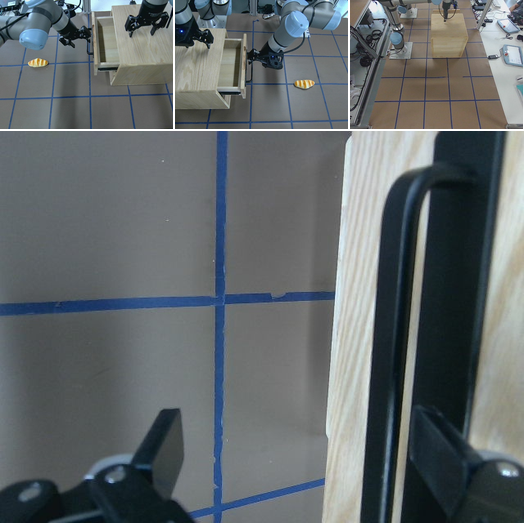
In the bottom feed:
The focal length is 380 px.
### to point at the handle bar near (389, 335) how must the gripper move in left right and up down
right 3.0 cm, up 4.1 cm

